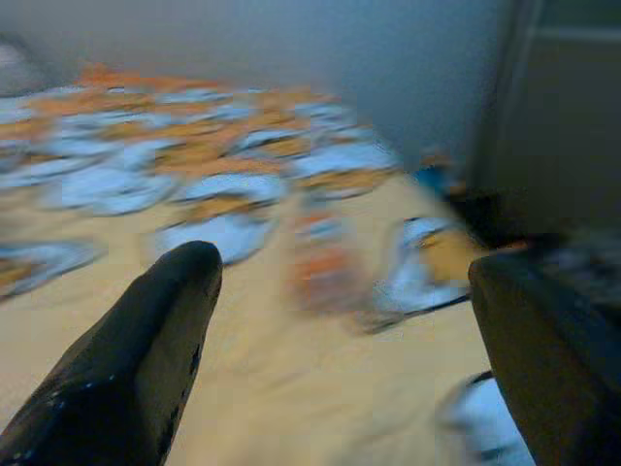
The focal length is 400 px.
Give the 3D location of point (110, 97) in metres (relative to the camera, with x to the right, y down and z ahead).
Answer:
(-0.511, -0.339, 0.986)

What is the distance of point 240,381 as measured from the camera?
0.929 feet

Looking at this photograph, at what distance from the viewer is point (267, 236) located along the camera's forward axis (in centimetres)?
42.8

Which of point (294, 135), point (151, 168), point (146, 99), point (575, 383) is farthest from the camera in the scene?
point (146, 99)

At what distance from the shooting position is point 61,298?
334 mm

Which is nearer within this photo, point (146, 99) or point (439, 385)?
point (439, 385)

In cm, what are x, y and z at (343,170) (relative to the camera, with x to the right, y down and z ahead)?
(4.7, -9.6, 60.8)

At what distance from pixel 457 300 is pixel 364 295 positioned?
0.284 feet

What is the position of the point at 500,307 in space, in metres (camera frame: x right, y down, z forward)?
(0.041, 0.017, 0.087)

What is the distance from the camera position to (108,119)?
83.9cm

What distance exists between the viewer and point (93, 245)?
404 mm

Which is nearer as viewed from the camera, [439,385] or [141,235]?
[439,385]

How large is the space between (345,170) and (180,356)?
1.813 ft

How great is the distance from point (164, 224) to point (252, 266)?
13.2 cm

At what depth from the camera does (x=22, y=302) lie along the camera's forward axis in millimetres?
327

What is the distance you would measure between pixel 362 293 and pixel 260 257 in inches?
4.23

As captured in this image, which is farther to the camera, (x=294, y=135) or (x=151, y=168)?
(x=294, y=135)

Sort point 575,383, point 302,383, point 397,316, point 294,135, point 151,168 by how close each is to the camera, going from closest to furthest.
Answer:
point 575,383 < point 302,383 < point 397,316 < point 151,168 < point 294,135

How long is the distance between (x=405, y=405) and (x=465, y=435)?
4.3 centimetres

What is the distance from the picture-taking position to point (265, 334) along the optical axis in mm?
317

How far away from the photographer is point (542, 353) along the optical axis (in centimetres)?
7.1

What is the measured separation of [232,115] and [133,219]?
19.91 inches

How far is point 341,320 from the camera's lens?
331mm
